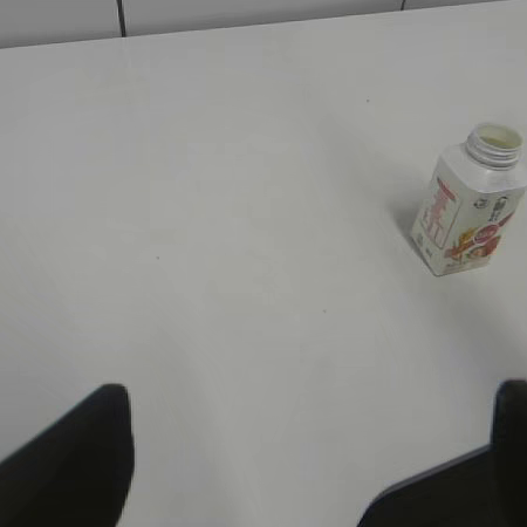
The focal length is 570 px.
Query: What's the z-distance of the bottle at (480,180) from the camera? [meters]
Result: approximately 0.403 meters
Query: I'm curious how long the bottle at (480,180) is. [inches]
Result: approximately 4.9 inches
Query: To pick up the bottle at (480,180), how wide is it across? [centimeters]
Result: approximately 6.5 centimeters
